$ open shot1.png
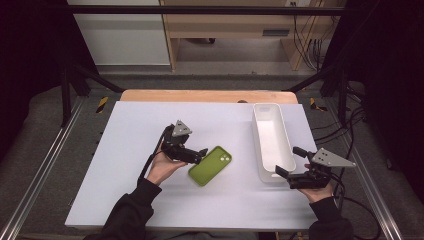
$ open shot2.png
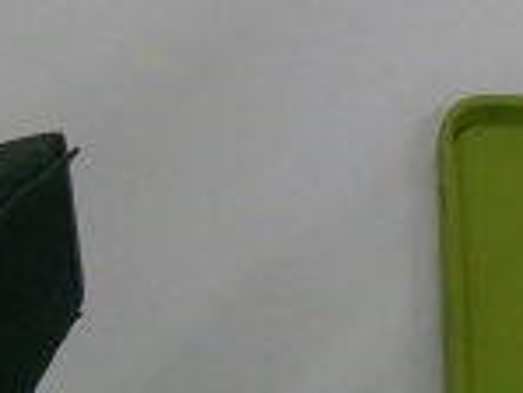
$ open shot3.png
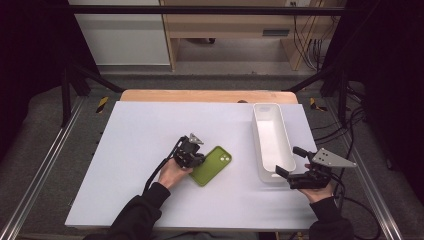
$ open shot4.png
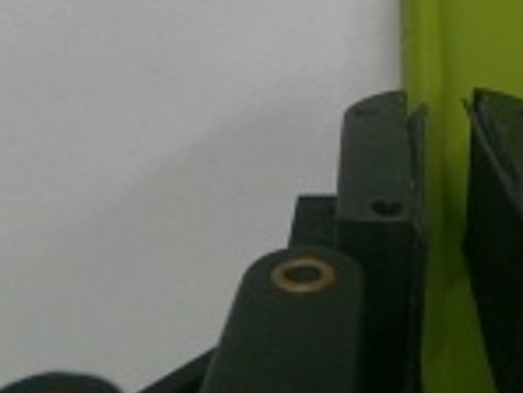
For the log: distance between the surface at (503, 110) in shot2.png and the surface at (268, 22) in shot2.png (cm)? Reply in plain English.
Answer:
Taking depth into account, the surface at (503, 110) in shot2.png and the surface at (268, 22) in shot2.png are 8.7 cm apart.
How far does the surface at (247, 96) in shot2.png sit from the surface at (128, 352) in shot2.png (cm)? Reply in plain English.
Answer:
The distance of the surface at (128, 352) in shot2.png from the surface at (247, 96) in shot2.png is about 8.6 cm.
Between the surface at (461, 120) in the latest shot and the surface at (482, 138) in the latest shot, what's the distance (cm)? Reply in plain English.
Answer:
The real-world distance between the surface at (461, 120) in the latest shot and the surface at (482, 138) in the latest shot is approximately 2.2 cm.
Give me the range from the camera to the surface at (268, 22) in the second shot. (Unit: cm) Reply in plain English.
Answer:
The surface at (268, 22) in the second shot sits 25.9 cm from the camera.
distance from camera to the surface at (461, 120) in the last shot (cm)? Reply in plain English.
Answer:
Relative to the camera, the surface at (461, 120) in the last shot sits at a depth of 10.5 cm.
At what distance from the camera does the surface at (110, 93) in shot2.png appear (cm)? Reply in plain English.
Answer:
The surface at (110, 93) in shot2.png is at a depth of 25.1 cm.
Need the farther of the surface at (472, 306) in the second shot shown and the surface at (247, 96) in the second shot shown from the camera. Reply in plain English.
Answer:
Of the surface at (472, 306) in the second shot shown and the surface at (247, 96) in the second shot shown, the one sitting further away is the surface at (247, 96) in the second shot shown.
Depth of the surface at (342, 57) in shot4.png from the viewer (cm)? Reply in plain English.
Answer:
From the lens, the surface at (342, 57) in shot4.png is about 12.1 cm away.
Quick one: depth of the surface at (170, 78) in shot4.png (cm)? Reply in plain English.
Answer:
Along the camera's viewing axis, the surface at (170, 78) in shot4.png is 12.2 cm out.
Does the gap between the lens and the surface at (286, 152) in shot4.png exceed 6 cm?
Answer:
Yep.
